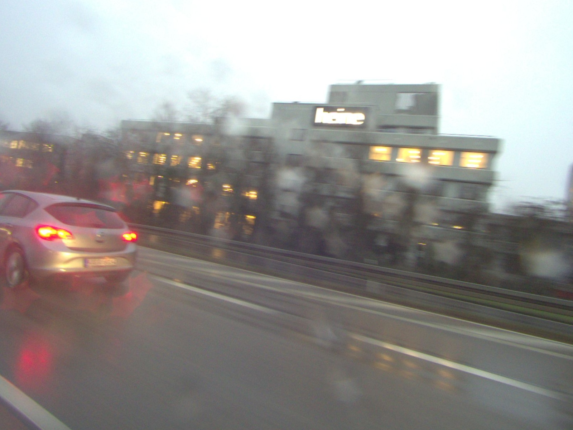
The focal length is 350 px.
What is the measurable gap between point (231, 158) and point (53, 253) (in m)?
30.6

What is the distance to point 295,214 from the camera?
114ft

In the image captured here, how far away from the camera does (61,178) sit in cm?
4712

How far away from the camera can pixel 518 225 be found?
24609 mm

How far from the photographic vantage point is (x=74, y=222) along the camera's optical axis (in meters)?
4.97

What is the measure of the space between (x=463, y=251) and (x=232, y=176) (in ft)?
69.6

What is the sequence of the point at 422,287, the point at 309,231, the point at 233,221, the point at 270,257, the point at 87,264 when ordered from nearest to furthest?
the point at 87,264 → the point at 422,287 → the point at 270,257 → the point at 309,231 → the point at 233,221

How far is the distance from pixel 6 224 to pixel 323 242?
85.7ft

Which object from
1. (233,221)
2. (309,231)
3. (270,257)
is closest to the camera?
(270,257)

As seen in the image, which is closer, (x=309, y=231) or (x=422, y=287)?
(x=422, y=287)

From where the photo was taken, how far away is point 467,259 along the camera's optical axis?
30257mm

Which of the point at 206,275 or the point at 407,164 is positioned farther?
the point at 407,164

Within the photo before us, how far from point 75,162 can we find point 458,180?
44934 mm

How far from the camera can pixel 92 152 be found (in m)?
41.7

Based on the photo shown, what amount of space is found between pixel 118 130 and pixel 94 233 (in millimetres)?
46540

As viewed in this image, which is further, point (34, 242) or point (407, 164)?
point (407, 164)

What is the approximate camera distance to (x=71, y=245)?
15.8 feet

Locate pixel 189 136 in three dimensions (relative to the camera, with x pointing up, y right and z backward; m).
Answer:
(10.06, -12.98, -47.90)

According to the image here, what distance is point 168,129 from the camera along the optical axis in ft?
133

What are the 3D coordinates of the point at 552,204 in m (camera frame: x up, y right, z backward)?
(0.74, 19.41, -25.51)

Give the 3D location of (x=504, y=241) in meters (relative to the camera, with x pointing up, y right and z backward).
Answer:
(-1.84, 15.56, -24.98)

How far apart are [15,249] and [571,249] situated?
29962 mm

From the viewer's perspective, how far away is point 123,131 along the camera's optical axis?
46.3 metres
